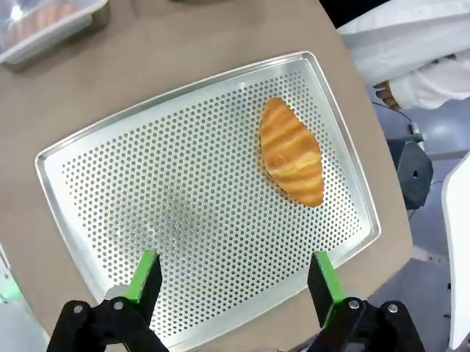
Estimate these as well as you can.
> Do you know how wide the bread is, in millimetres? A rough figure will do.
72 millimeters
> Give me the direct distance from the tray at (147, 190) to the bread at (291, 151). (in millimetres) A rough figure will do.
175 millimeters
> What's the range from the camera to the tray, in millimetres? A rough figure will do.
305 millimeters
> How long is the bread, in millimetres? A rough figure will do.
120 millimeters
